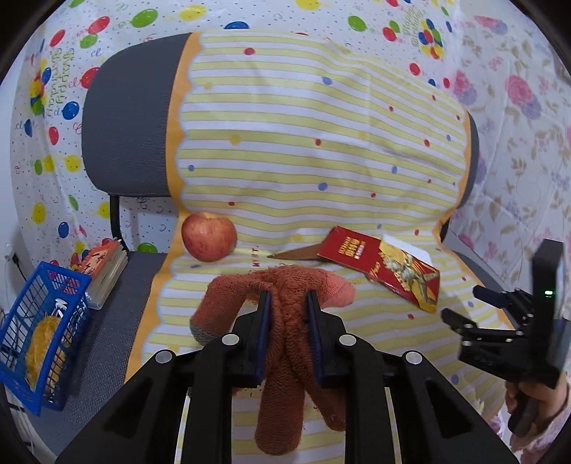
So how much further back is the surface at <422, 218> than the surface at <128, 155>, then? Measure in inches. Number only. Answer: 6.4
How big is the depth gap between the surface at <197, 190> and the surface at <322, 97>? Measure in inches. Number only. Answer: 1.8
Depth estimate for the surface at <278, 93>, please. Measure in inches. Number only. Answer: 9.5
